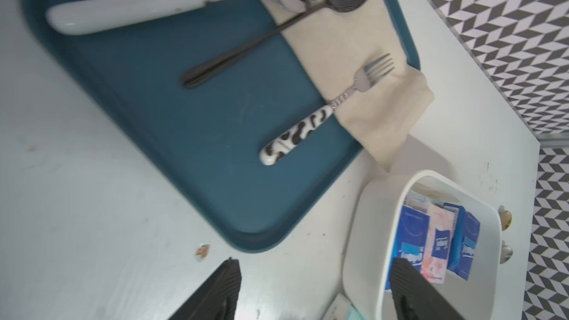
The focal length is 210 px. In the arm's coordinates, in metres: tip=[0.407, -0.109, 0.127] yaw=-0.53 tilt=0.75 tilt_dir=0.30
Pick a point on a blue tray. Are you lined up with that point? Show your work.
Blue tray: pixel (202, 131)
Where the gripper would land if it went straight down: (237, 210)
Error right in the image ≈ -0.029 m
Error up in the image ≈ 0.062 m
Image right, in the arm's axes = (cos(yaw), sin(yaw)) = (cos(-0.53), sin(-0.53)) = (0.863, -0.506)
Image up, in the arm's axes = (-sin(yaw), cos(yaw)) = (0.506, 0.863)
Move = error right × image right + error up × image up = -0.029 × (0.863, -0.506) + 0.062 × (0.506, 0.863) = (0.006, 0.068) m
New position = tip + move = (0.407, -0.109) + (0.006, 0.068) = (0.413, -0.041) m
Distance to move = √(0.006² + 0.068²) = 0.068 m
Lined up (within 0.02 m)? 0.068 ≥ 0.02, so no
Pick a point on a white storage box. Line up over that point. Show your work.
White storage box: pixel (470, 295)
Where the gripper would land if it went straight down: (237, 210)
Error right in the image ≈ 0.310 m
Error up in the image ≈ -0.138 m
Image right, in the arm's axes = (cos(yaw), sin(yaw)) = (cos(-0.53), sin(-0.53)) = (0.863, -0.506)
Image up, in the arm's axes = (-sin(yaw), cos(yaw)) = (0.506, 0.863)
Move = error right × image right + error up × image up = 0.310 × (0.863, -0.506) + (-0.138) × (0.506, 0.863) = (0.198, -0.276) m
New position = tip + move = (0.407, -0.109) + (0.198, -0.276) = (0.605, -0.385) m
Distance to move = √(0.198² + (-0.276)²) = 0.340 m
Lined up already (within 0.02 m)? 0.340 ≥ 0.02, so no
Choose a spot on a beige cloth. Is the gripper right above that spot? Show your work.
Beige cloth: pixel (334, 41)
Where the gripper would land if it went straight down: (237, 210)
Error right in the image ≈ 0.093 m
Error up in the image ≈ 0.156 m
Image right, in the arm's axes = (cos(yaw), sin(yaw)) = (cos(-0.53), sin(-0.53)) = (0.863, -0.506)
Image up, in the arm's axes = (-sin(yaw), cos(yaw)) = (0.506, 0.863)
Move = error right × image right + error up × image up = 0.093 × (0.863, -0.506) + 0.156 × (0.506, 0.863) = (0.159, 0.088) m
New position = tip + move = (0.407, -0.109) + (0.159, 0.088) = (0.566, -0.021) m
Distance to move = √(0.159² + 0.088²) = 0.182 m
Lined up (within 0.02 m)? 0.182 ≥ 0.02, so no
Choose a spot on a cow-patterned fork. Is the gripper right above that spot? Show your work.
Cow-patterned fork: pixel (367, 76)
Where the gripper would land if it went straight down: (237, 210)
Error right in the image ≈ 0.138 m
Error up in the image ≈ 0.127 m
Image right, in the arm's axes = (cos(yaw), sin(yaw)) = (cos(-0.53), sin(-0.53)) = (0.863, -0.506)
Image up, in the arm's axes = (-sin(yaw), cos(yaw)) = (0.506, 0.863)
Move = error right × image right + error up × image up = 0.138 × (0.863, -0.506) + 0.127 × (0.506, 0.863) = (0.183, 0.040) m
New position = tip + move = (0.407, -0.109) + (0.183, 0.040) = (0.590, -0.069) m
Distance to move = √(0.183² + 0.040²) = 0.187 m
Lined up (within 0.02 m)? 0.187 ≥ 0.02, so no
